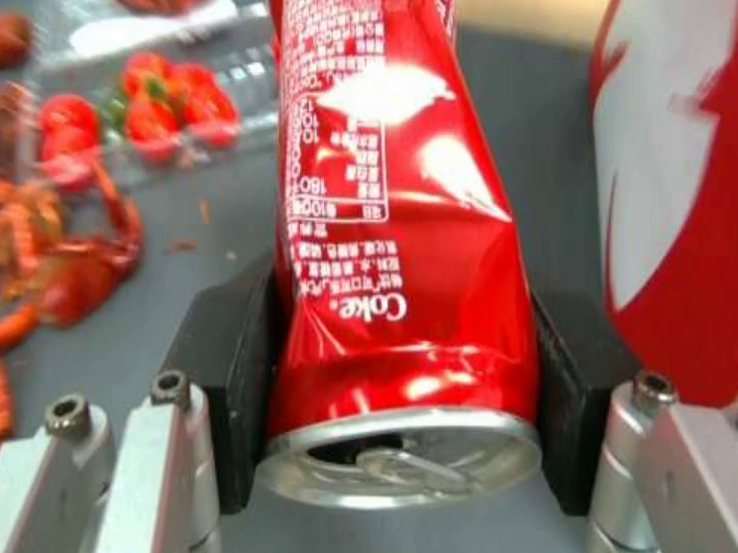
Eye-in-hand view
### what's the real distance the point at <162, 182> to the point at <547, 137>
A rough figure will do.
11 inches

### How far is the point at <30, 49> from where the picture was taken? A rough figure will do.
14 inches

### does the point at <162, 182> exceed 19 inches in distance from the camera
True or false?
false

